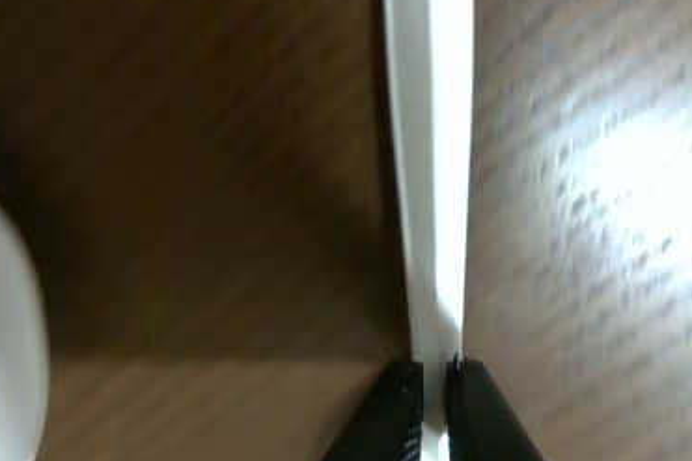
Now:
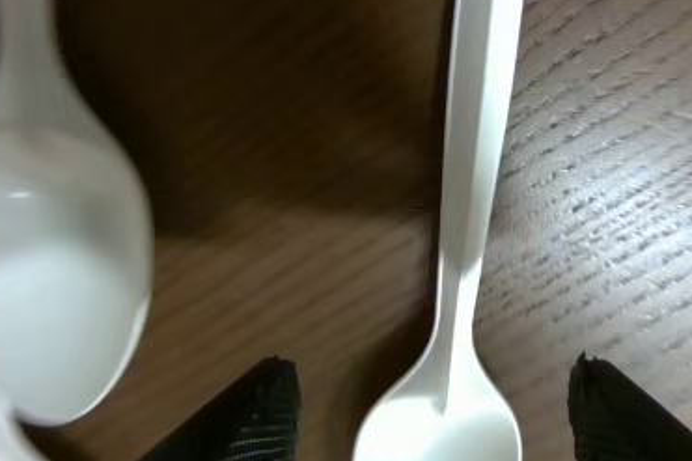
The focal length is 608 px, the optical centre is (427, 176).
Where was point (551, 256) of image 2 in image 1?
[552, 267]
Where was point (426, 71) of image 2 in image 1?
[361, 55]
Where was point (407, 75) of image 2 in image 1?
[338, 62]
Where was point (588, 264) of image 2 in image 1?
[599, 271]
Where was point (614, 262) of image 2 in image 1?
[632, 266]
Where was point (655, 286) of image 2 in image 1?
[687, 290]
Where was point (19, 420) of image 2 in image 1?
out of view
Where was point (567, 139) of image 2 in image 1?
[556, 120]
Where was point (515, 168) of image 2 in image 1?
[493, 165]
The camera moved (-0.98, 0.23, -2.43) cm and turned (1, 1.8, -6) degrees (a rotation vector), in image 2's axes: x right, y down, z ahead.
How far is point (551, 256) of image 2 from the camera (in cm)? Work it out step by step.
Same point in image 1: (552, 267)
Lens distortion: small
Corrected for the turn = (552, 267) rotated by (-1, -1.8, 6) degrees = (522, 289)
Parallax in y = 289 - 256 = 33 px
Pixels from centre = 289 - 176 = 113 px
Depth = (focal length * move down - pixels from centre * move ahead) / parallax = (608 * 0.23 - 113 * (-2.43)) / 33 = (139.84 - (-274.59)) / 33 = 414.43 / 33 = 12.6 cm
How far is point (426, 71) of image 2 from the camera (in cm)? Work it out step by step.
Same point in image 1: (361, 55)
Lens distortion: small
Corrected for the turn = (361, 55) rotated by (-1, -1.8, 6) degrees = (354, 58)
Parallax in x = 354 - 426 = -72 px
Pixels from centre = 354 - 427 = -73 px
Depth = (focal length * move right - pixels from centre * move ahead) / parallax = (608 * (-0.98) - (-73) * (-2.43)) / (-72) = (-595.84 - 177.39) / (-72) = -773.23 / (-72) = 10.7 cm
